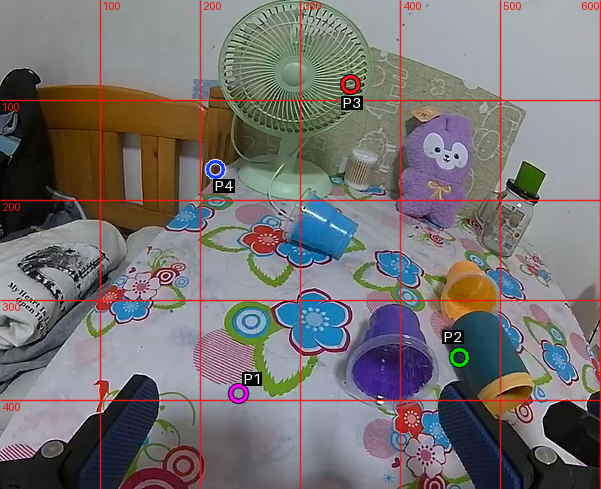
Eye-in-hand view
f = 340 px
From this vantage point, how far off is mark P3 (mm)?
450 millimetres
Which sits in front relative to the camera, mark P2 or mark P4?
mark P2
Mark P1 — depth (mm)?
261 millimetres
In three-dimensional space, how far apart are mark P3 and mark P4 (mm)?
365 millimetres
